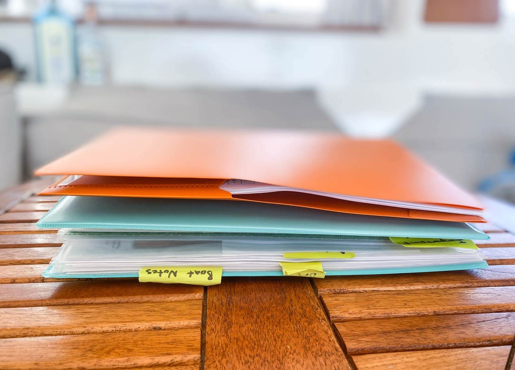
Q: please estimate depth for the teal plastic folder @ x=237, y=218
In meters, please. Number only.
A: 0.368
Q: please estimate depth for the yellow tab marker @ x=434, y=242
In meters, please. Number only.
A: 0.386
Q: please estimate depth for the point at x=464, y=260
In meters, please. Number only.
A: 0.385
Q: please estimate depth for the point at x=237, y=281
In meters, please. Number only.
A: 0.379
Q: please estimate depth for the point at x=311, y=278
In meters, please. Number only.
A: 0.385
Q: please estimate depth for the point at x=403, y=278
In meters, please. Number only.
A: 0.383
